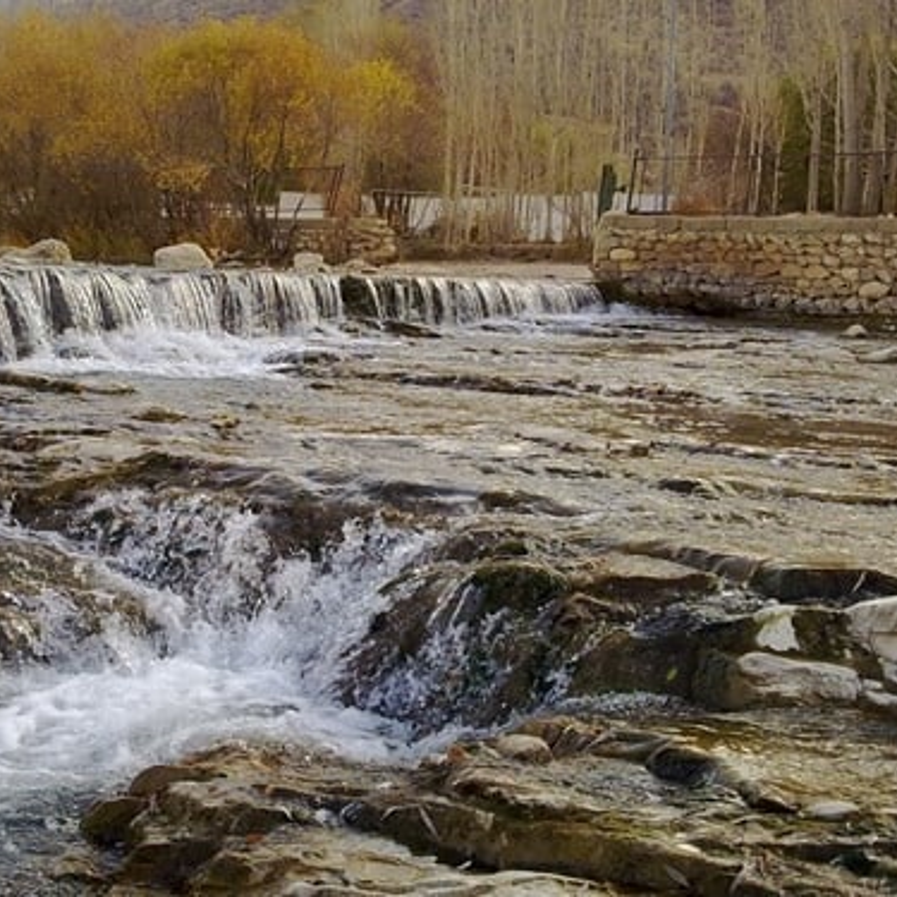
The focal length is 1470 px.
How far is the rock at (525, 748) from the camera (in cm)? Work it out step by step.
Endpoints: (492, 740), (553, 755)
Actual size ≈ 18.1 cm
Size in pixels = sqrt((553 - 492)^2 + (755 - 740)^2) = 63 px
Depth = focal length * actual size / size in pixels = 1470 * 18.1 / 63 = 422.3 cm
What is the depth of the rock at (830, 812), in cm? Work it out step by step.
Endpoints: (801, 809), (861, 812)
Actual size ≈ 14.4 cm
Size in pixels = sqrt((861 - 801)^2 + (812 - 809)^2) = 60 px
Depth = focal length * actual size / size in pixels = 1470 * 14.4 / 60 = 352.8 cm
